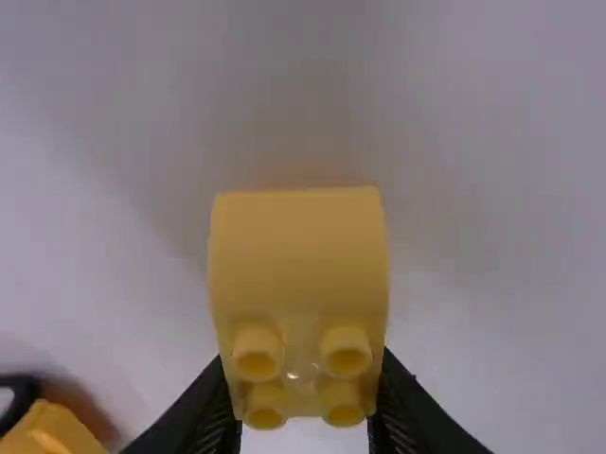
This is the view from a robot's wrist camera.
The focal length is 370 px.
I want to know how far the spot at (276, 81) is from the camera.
74 millimetres
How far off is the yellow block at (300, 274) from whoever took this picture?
64 millimetres
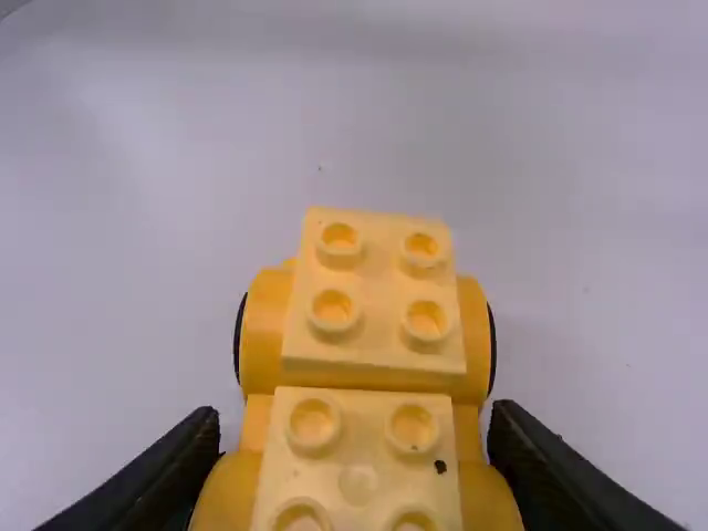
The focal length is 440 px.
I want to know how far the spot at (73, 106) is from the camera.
216 millimetres
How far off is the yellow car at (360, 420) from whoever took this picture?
75 millimetres
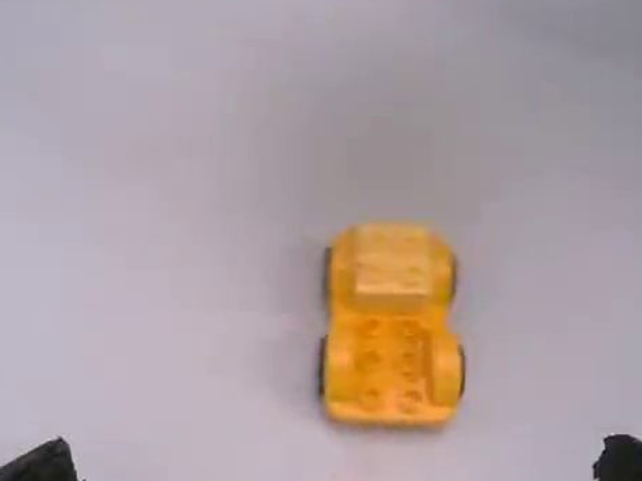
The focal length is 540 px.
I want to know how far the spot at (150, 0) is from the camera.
424 millimetres
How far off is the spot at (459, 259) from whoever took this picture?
280 millimetres
